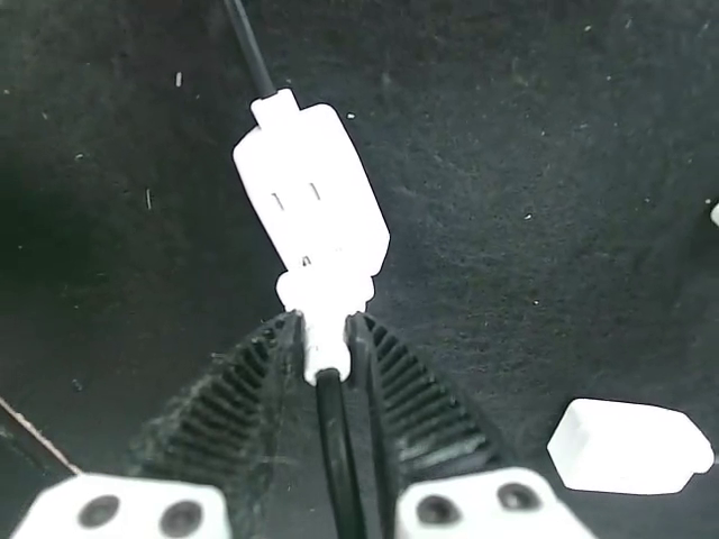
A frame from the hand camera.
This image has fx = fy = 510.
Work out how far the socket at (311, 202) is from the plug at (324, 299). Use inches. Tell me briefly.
Straight-line distance, the socket at (311, 202) to the plug at (324, 299): 1.0in.
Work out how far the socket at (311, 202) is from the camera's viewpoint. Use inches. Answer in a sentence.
The socket at (311, 202) sits 5.2in from the camera.
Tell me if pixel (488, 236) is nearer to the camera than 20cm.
Yes
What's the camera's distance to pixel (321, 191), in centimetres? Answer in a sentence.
Measured from the camera, pixel (321, 191) is 13.2cm away.
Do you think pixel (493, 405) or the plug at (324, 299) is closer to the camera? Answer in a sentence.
Of pixel (493, 405) and the plug at (324, 299), the one in front from the camera's view is the plug at (324, 299).
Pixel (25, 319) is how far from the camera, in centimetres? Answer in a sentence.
Pixel (25, 319) has a depth from the camera of 18.8cm.
